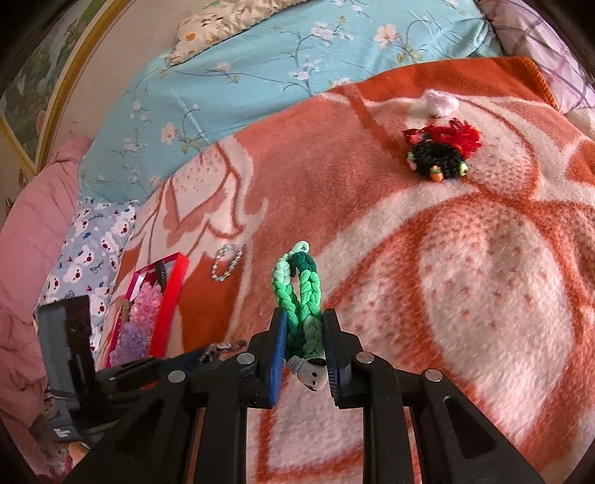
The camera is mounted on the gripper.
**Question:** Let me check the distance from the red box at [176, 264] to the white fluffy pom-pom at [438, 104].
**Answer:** 49.7 centimeters.

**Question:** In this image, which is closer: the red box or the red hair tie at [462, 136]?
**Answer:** The red hair tie.

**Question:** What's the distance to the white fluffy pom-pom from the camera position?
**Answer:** 23.2 centimeters.

